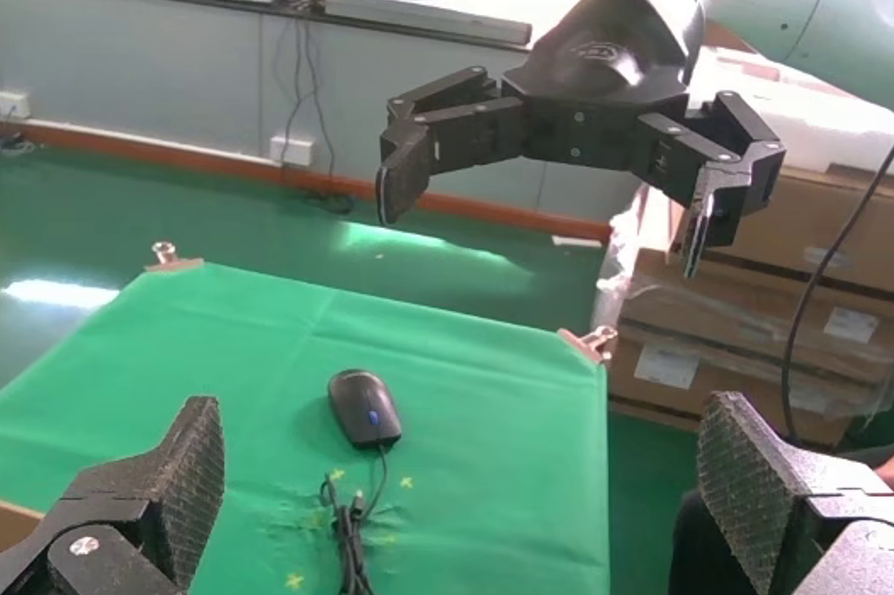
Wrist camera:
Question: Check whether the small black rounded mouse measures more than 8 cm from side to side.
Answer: No

